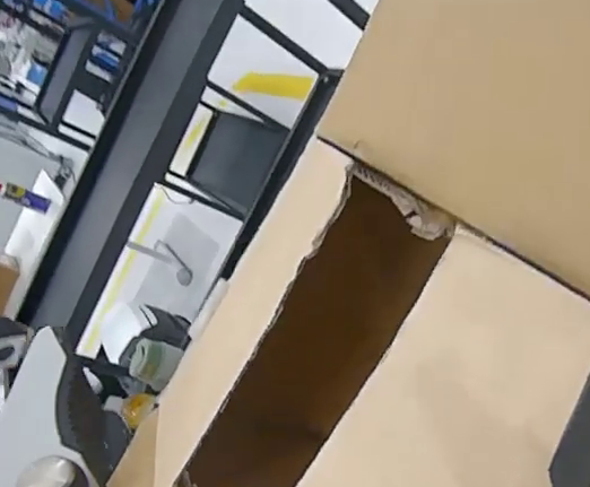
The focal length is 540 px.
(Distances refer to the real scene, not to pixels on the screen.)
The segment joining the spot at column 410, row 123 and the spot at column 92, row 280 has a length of fifty-five centimetres.
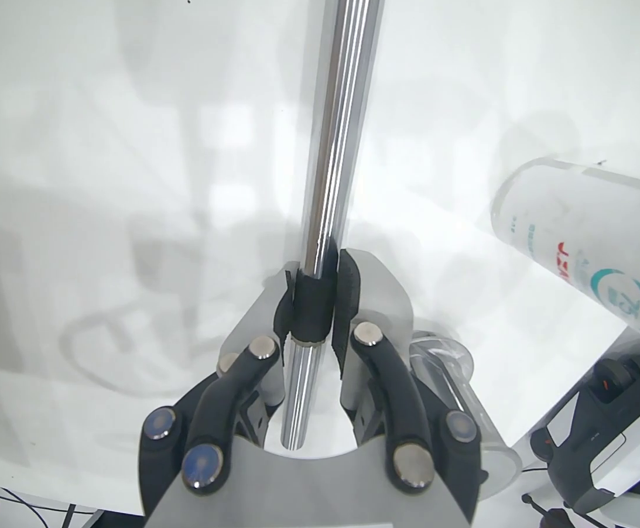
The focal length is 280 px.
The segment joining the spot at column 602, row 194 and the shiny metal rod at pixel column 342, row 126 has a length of nine centimetres.
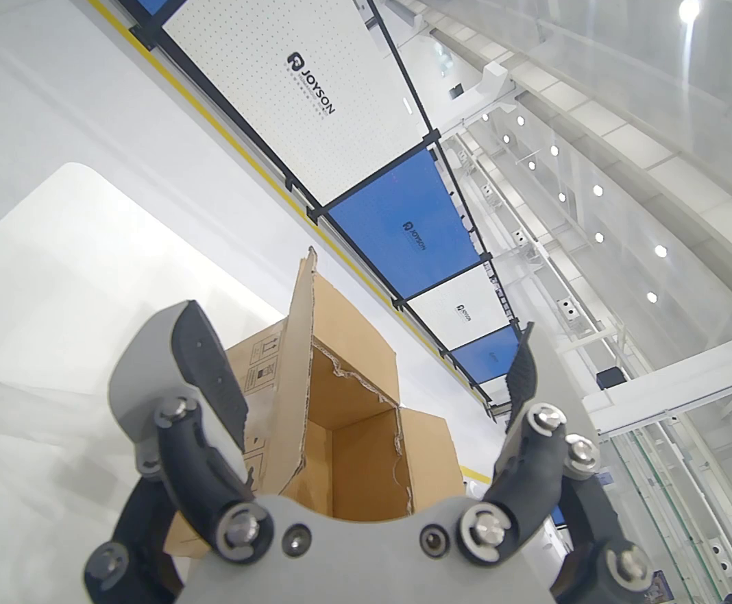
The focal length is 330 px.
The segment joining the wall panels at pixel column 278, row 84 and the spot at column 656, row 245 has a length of six hundred thirty-four centimetres.
